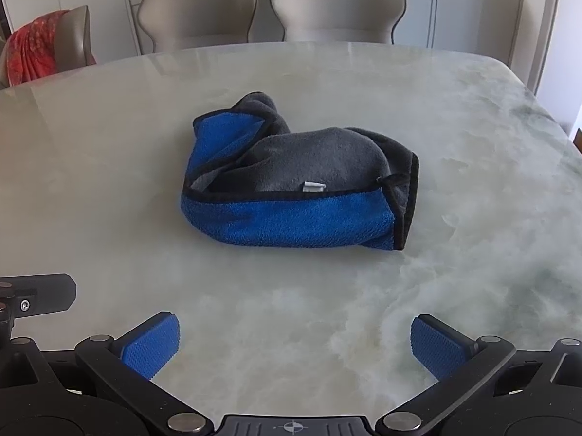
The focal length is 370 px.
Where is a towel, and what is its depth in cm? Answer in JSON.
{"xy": [260, 184], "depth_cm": 31.6}
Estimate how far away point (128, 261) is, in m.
0.312
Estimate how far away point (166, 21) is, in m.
1.102
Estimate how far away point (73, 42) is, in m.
0.950
